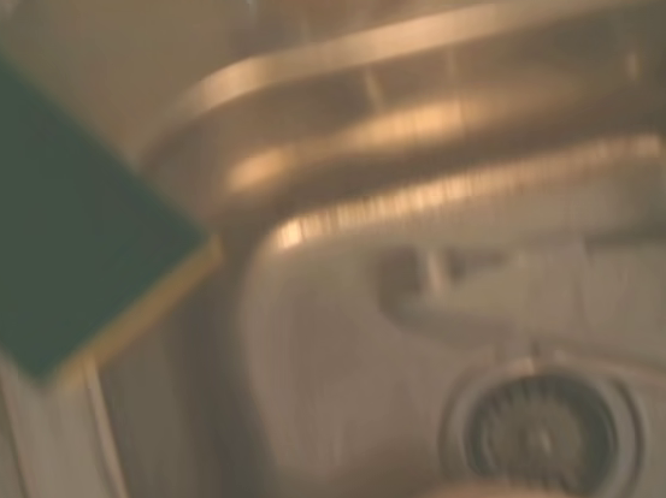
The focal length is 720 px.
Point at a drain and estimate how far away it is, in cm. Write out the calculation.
Position in the image: (549, 428)
Edges: (448, 411), (638, 446)
Span in the image = √((638 − 448)² + (446 − 411)²) = 193 px
Real span ≈ 12.1 cm
Distance from the camera = focal length × real span ÷ span in the image = 720 × 12.1 ÷ 193 = 45.1 cm
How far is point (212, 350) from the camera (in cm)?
43.2
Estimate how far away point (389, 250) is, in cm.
45.2
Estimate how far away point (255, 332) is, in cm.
43.9
